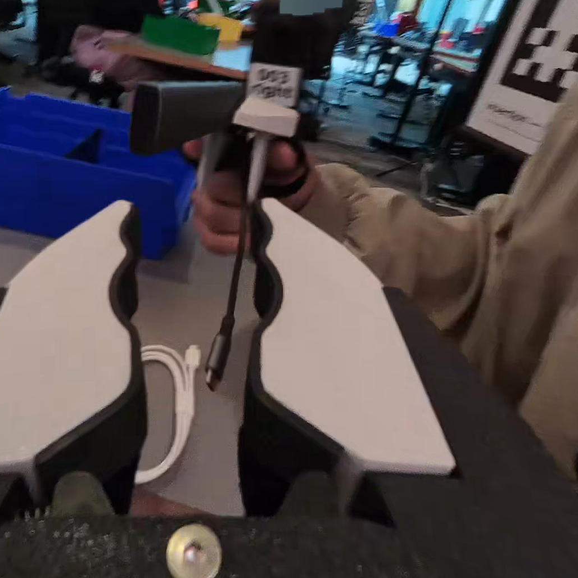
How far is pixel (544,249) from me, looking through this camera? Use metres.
0.359
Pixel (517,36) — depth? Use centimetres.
64.4
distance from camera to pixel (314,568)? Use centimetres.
5.3
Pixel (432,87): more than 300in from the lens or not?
No.
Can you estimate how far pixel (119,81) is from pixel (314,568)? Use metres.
2.391
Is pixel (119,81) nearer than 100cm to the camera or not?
No.
